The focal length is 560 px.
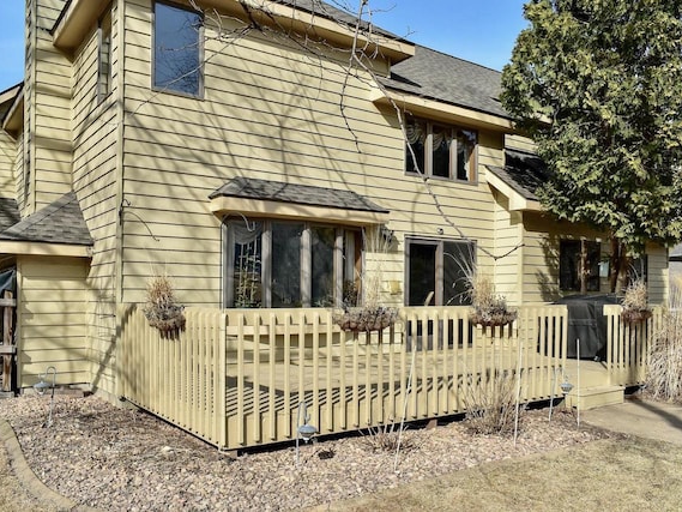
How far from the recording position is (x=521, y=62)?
10.1 m

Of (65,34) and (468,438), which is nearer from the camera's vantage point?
(468,438)

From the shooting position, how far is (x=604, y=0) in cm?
898

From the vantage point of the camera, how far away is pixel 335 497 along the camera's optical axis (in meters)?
4.00

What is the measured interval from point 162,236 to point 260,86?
281cm

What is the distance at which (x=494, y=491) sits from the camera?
419cm

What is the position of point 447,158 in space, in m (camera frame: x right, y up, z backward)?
(2.04, 1.85, -10.67)

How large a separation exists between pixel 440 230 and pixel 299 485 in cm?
687

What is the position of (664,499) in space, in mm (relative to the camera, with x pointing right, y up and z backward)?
(2382, -1791, -4122)

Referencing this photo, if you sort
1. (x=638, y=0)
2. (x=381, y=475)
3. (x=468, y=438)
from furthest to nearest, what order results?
(x=638, y=0) > (x=468, y=438) > (x=381, y=475)

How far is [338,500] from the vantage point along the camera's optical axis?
12.9ft

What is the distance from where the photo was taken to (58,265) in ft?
26.4

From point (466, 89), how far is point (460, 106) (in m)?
2.10

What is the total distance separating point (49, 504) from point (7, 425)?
2603mm

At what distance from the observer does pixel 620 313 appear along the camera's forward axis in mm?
7744

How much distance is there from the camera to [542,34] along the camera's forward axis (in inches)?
390

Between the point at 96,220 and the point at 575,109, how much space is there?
8.06 metres

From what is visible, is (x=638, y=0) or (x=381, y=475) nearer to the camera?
(x=381, y=475)

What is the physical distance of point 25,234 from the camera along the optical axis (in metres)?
7.45

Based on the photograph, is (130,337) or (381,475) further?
(130,337)

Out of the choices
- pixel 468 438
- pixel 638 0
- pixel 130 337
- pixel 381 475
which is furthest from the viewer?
pixel 638 0

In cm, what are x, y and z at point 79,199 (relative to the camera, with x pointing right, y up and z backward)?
(-414, 89, -883)

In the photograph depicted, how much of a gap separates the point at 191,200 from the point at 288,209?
1.35 metres
